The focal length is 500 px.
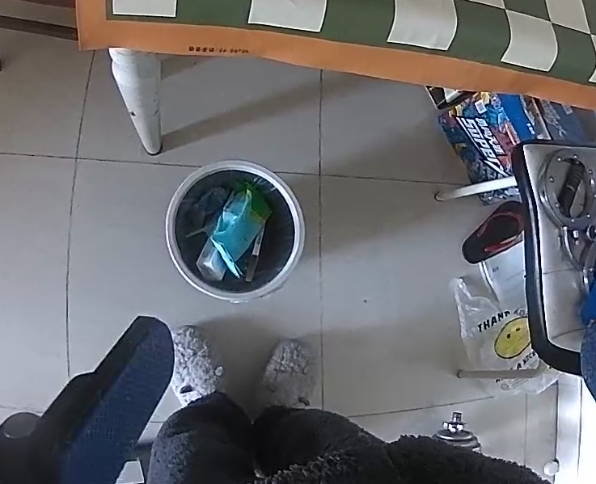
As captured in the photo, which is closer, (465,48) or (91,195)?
(465,48)

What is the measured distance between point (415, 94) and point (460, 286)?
535 mm

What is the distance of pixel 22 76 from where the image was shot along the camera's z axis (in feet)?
3.422

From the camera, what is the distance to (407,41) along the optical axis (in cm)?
49.0

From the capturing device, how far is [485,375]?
1098 mm

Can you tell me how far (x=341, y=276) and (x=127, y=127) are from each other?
0.620m

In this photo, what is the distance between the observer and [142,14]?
43.4 cm

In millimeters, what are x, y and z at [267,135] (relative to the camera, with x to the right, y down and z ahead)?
(-76, -254, 1173)

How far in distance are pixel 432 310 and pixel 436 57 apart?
2.736 ft

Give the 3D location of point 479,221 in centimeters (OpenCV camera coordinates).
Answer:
(48.9, -4.9, 128.2)

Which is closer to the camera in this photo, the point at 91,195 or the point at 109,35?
the point at 109,35

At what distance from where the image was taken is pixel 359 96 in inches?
48.71

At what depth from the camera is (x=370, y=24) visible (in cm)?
47.0

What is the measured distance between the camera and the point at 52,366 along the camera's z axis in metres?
1.010

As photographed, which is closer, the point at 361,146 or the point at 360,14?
the point at 360,14

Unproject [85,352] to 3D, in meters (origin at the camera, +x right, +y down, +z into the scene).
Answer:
(-0.484, 0.259, 1.032)

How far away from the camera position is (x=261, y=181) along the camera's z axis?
91.5cm

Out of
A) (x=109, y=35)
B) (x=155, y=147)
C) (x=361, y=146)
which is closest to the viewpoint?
(x=109, y=35)

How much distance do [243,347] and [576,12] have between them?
937mm

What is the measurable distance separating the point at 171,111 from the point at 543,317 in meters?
0.927

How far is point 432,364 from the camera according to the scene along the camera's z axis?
3.973ft

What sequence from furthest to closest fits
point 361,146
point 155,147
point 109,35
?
point 361,146
point 155,147
point 109,35

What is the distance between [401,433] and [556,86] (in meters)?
0.931
